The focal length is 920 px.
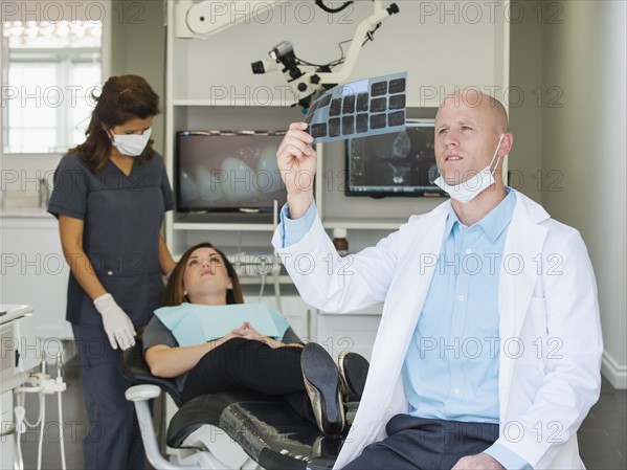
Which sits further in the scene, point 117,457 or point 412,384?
point 117,457

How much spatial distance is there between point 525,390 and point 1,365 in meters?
1.16

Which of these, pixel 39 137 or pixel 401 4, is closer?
pixel 401 4

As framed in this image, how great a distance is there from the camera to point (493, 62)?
12.9 ft

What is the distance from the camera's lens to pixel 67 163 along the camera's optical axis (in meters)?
2.69

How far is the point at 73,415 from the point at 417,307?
2424 mm

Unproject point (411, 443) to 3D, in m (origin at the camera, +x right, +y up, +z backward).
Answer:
(0.19, -0.40, -1.78)

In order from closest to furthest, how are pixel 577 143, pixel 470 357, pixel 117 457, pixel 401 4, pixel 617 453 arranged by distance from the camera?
pixel 470 357 < pixel 117 457 < pixel 617 453 < pixel 401 4 < pixel 577 143

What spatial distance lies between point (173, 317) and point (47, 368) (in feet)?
7.84

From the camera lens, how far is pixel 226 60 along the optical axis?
4.02 meters

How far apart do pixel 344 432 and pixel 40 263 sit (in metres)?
3.18

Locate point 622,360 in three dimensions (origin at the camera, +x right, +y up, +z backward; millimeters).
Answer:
(1510, -614, -4493)

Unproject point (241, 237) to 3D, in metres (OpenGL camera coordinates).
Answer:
(-0.33, -0.01, -4.20)

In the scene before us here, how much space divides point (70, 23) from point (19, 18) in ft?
0.95

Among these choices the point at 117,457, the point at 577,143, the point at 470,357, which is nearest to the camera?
the point at 470,357

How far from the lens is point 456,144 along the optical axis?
189 centimetres

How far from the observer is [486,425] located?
68.9 inches

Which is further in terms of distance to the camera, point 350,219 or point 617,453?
point 350,219

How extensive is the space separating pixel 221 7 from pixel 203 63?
1.89ft

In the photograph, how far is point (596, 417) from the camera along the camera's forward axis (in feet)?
12.7

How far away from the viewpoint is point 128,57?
21.0 ft

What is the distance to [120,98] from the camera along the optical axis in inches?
104

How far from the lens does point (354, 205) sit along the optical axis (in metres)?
4.18
